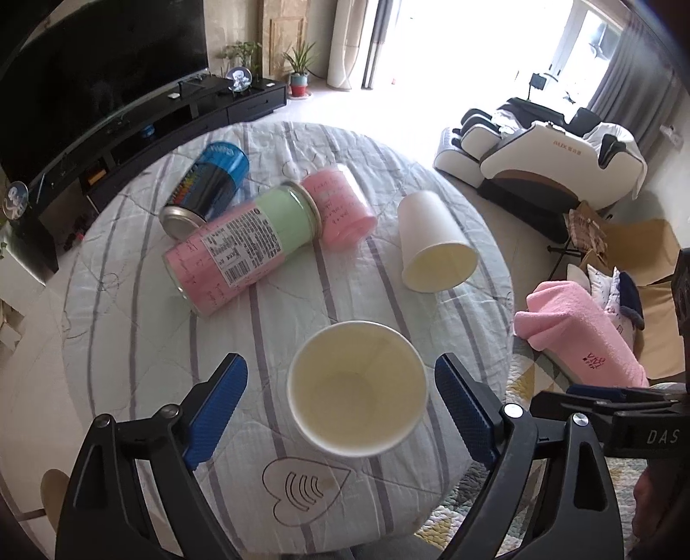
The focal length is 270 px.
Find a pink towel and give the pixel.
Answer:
(578, 336)

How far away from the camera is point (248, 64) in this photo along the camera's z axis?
1.439 metres

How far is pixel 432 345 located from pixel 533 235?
5.776 ft

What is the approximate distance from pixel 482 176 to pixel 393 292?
1.581 meters

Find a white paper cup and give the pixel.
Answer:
(357, 388)

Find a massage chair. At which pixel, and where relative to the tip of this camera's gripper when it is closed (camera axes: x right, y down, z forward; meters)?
(539, 151), offset (1.101, -0.758, 0.877)

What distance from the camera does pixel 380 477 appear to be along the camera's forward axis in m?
0.170

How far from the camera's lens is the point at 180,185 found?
219 mm

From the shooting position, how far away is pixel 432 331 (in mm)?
238

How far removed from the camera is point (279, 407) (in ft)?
0.625

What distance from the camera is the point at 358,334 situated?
0.145 meters

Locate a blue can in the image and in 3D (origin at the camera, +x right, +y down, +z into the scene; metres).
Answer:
(211, 185), at (-0.126, -0.097, 0.230)

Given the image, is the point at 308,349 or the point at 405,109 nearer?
the point at 308,349

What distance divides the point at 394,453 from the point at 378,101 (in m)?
2.645

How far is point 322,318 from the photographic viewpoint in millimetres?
233

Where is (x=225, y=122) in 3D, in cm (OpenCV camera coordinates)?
(-75.5, -107.5, 141.6)

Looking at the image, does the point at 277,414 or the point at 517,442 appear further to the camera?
the point at 277,414

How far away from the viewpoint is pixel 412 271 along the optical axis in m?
0.229

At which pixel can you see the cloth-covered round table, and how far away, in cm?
(130, 302), 21.1 cm

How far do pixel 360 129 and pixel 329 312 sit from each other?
187.4cm

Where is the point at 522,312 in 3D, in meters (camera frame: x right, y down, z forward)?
(0.524, 0.083, 0.625)

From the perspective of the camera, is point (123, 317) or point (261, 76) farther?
point (261, 76)

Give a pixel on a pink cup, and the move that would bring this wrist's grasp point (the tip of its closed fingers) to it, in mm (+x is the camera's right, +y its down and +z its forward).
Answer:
[341,207], offset (3, -104, 105)
